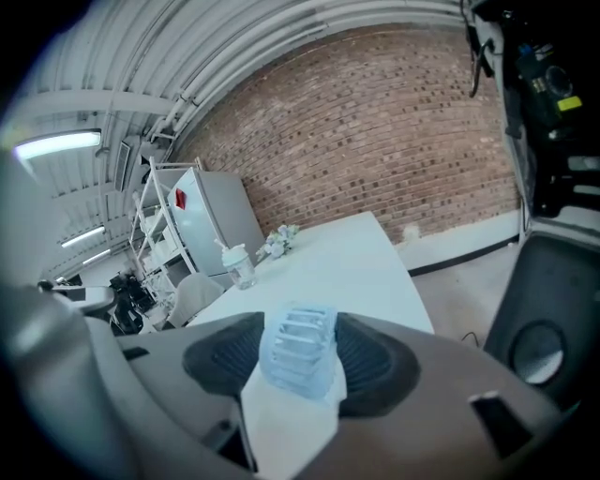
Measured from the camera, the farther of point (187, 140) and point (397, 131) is point (187, 140).
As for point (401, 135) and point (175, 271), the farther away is point (175, 271).
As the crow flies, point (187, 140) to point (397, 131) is 2.538 meters.
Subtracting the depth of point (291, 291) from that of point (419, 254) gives 0.684 meters.
